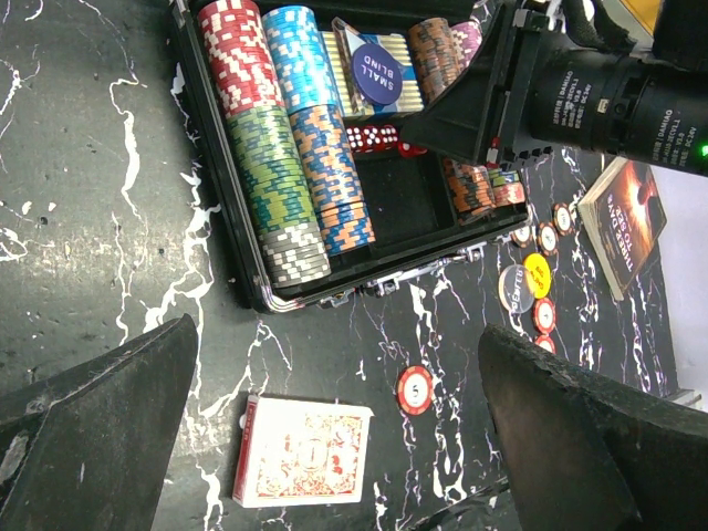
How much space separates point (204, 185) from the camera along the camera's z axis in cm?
30.9

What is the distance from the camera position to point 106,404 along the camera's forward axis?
0.300 ft

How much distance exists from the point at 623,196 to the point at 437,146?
0.433 meters

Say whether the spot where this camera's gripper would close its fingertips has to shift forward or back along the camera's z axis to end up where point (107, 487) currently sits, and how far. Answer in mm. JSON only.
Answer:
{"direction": "back", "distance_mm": 57}

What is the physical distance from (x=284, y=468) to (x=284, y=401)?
0.042 metres

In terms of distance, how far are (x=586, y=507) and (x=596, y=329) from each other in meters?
0.578

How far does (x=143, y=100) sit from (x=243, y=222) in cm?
10.0

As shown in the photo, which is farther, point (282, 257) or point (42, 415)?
point (282, 257)

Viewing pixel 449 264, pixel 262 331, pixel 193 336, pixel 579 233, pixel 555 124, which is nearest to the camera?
pixel 193 336

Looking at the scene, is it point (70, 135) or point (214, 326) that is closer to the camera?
point (70, 135)

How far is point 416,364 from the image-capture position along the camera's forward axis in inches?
15.97

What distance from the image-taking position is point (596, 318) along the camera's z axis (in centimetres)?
60.1

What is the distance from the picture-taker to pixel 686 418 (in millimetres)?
74

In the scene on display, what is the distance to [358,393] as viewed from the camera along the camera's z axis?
36.6 centimetres

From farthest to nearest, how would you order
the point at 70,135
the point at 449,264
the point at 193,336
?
the point at 449,264, the point at 70,135, the point at 193,336

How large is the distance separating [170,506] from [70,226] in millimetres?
171

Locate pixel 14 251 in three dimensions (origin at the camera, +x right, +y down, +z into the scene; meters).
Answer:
(-0.177, -0.007, 0.242)

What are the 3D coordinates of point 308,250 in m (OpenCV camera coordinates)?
(-0.028, -0.009, 0.294)

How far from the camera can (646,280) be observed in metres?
0.697

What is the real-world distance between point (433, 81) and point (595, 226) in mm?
325

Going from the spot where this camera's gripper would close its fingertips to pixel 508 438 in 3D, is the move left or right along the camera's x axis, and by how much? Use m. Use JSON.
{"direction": "right", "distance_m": 0.045}

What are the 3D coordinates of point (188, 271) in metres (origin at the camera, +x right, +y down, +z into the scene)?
(-0.104, 0.004, 0.297)

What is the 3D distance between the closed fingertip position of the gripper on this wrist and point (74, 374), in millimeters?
74

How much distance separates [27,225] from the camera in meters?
0.247

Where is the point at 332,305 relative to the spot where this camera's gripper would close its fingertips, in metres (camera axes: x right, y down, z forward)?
(-0.008, 0.009, 0.180)

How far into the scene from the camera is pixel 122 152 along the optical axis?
0.280 meters

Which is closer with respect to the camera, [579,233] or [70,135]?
[70,135]
